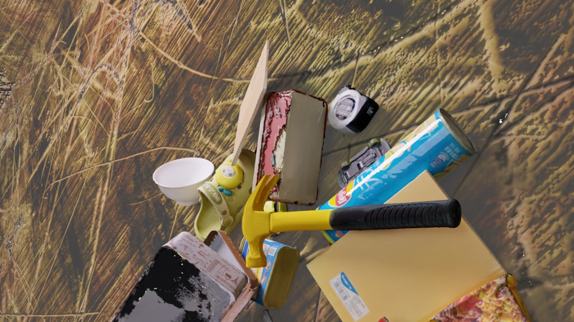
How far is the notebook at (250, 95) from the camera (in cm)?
88.4
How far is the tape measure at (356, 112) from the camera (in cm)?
76.9
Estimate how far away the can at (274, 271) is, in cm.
79.8
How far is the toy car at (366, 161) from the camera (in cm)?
71.6
